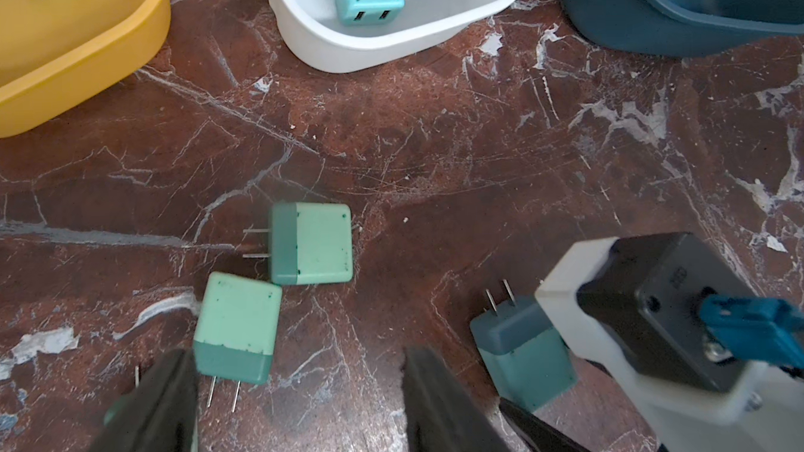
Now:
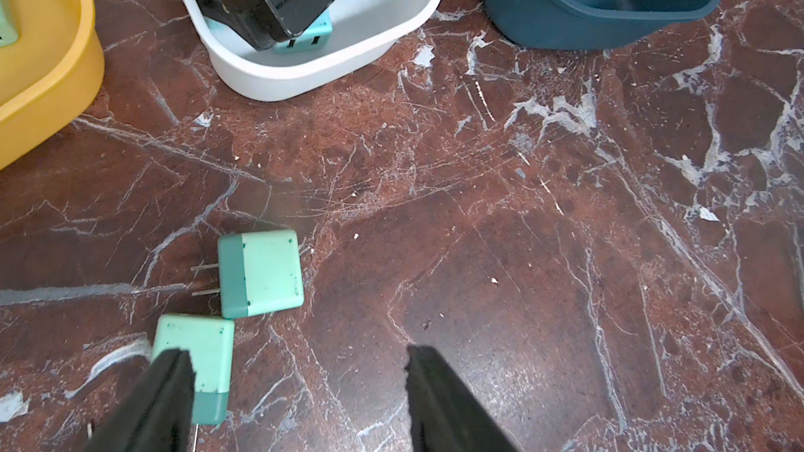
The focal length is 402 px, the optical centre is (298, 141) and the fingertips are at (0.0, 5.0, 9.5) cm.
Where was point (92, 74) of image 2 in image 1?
[161, 26]
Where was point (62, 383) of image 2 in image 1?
[110, 325]
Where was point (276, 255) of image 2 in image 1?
[329, 228]
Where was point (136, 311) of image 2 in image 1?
[185, 265]
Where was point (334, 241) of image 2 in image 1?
[383, 222]
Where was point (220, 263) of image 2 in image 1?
[272, 229]
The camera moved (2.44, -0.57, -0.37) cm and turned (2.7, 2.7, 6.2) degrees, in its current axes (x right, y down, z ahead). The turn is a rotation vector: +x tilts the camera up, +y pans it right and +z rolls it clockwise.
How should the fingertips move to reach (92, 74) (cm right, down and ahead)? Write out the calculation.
In image 1: (161, 26)
Lens distortion: small
With the camera's turn undone = (161, 26) rotated by (-2.7, -2.7, -6.2) degrees = (130, 61)
Disparity in x = 130 - 92 = 38 px
Pixels from centre = 130 - 298 = -168 px
Depth = (focal length × move right - pixels from centre × move ahead) / disparity = (402 × 2.44 - (-168) × (-0.37)) / 38 = (980.88 - 62.16) / 38 = 918.72 / 38 = 24.2 cm
Right of the camera ≈ -12.4 cm
Down from the camera ≈ -3.8 cm
Offset = (right, down, depth) - fingertips = (-12.4, -3.8, 24.2) - (0.0, 5.0, 9.5) = (-12.4, -8.8, 14.7) cm
Would closing now pinch that exact spot? no
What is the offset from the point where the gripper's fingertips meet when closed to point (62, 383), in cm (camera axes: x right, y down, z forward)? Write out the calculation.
In image 1: (110, 325)
Lens distortion: small
With the camera's turn undone = (110, 325) rotated by (-2.7, -2.7, -6.2) degrees = (105, 374)
Disparity in x = 105 - 62 = 43 px
Pixels from centre = 105 - 298 = -193 px
Depth = (focal length × move right - pixels from centre × move ahead) / disparity = (402 × 2.44 - (-193) × (-0.37)) / 43 = (980.88 - 71.41) / 43 = 909.47 / 43 = 21.2 cm
Right of the camera ≈ -12.5 cm
Down from the camera ≈ 12.0 cm
Offset = (right, down, depth) - fingertips = (-12.5, 12.0, 21.2) - (0.0, 5.0, 9.5) = (-12.5, 7.0, 11.7) cm
Would closing now pinch that exact spot? no
